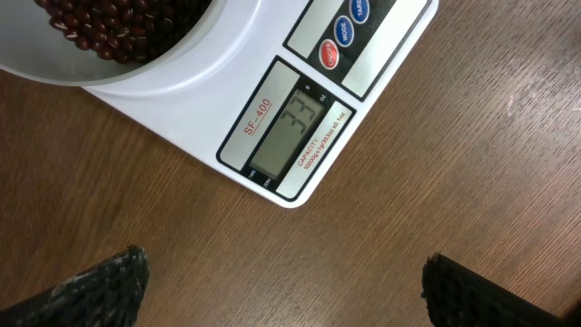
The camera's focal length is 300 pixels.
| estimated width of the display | 18 mm |
